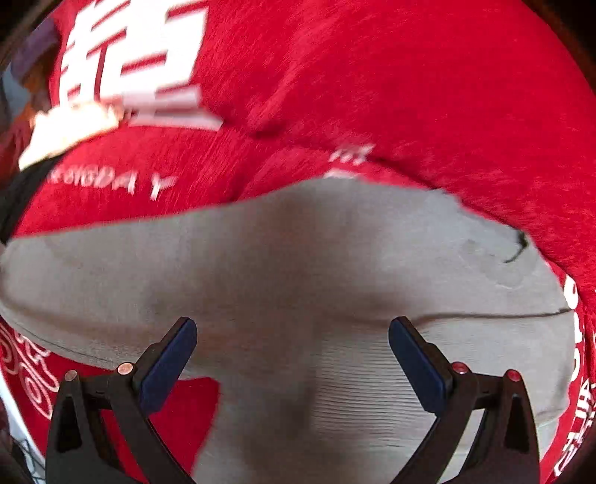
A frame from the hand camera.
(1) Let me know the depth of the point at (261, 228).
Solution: ~6.6 inches.
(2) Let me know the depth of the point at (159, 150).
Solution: ~8.3 inches.
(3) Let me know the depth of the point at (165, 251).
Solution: ~6.2 inches.
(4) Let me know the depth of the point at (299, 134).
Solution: ~8.6 inches.
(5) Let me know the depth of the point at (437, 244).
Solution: ~6.1 inches.
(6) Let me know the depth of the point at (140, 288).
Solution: ~5.6 inches.
